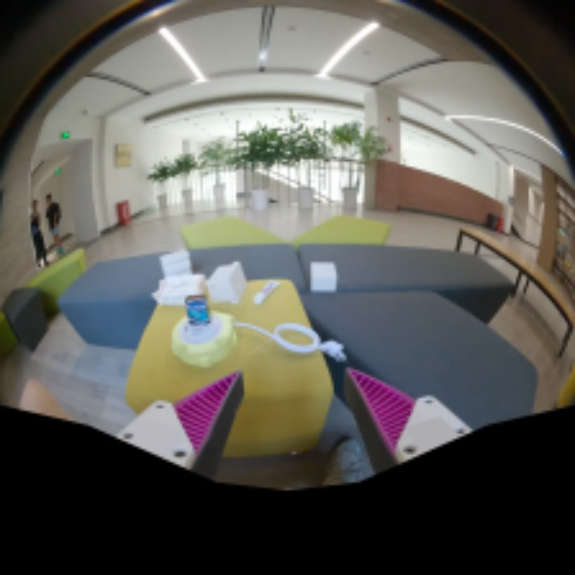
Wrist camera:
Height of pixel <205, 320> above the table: 59 millimeters
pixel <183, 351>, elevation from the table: 31 millimeters
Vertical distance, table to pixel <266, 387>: 0 millimeters
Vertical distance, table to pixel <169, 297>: 29 millimeters
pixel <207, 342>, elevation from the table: 42 millimeters
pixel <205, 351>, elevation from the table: 33 millimeters
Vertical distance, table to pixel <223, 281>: 69 millimeters
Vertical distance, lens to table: 335 millimeters
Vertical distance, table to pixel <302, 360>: 0 millimeters
